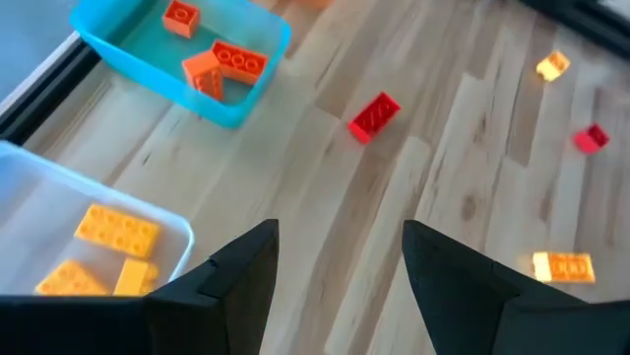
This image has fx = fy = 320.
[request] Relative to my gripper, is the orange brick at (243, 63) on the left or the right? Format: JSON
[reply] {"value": "left"}
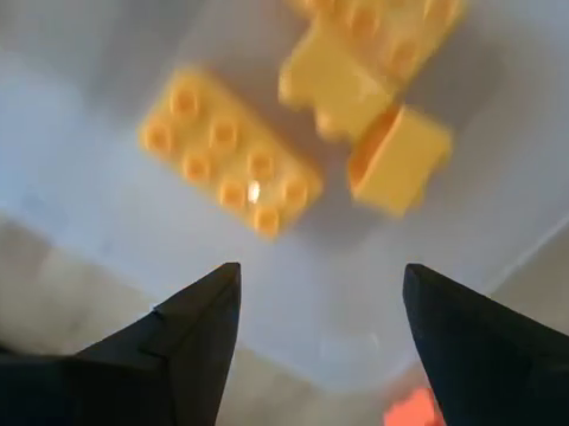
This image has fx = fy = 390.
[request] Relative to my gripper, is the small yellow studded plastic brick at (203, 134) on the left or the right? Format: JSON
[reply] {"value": "left"}
